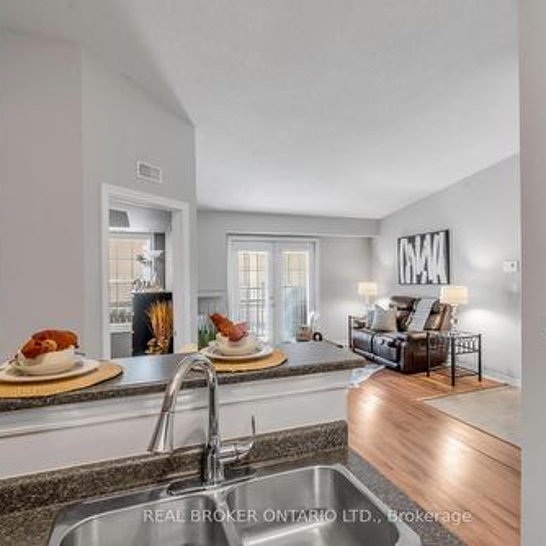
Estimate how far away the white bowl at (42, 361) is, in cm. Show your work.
Opposite edges: (11, 364), (80, 359)
True size ≈ 16.5 cm
Size in pixels = √((80 - 11)² + (364 - 359)²) = 69 px
Focal length ≈ 380 px
Distance = focal length × true size / size in pixels = 380 × 16.5 / 69 = 90.9 cm
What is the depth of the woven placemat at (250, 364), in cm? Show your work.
Opposite edges: (215, 369), (287, 356)
True size ≈ 20.6 cm
Size in pixels = √((287 - 215)² + (369 - 356)²) = 73 px
Distance = focal length × true size / size in pixels = 380 × 20.6 / 73 = 107.2 cm
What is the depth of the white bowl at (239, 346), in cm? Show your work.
Opposite edges: (215, 345), (258, 344)
True size ≈ 12.6 cm
Size in pixels = √((258 - 215)² + (345 - 344)²) = 43 px
Distance = focal length × true size / size in pixels = 380 × 12.6 / 43 = 111.3 cm
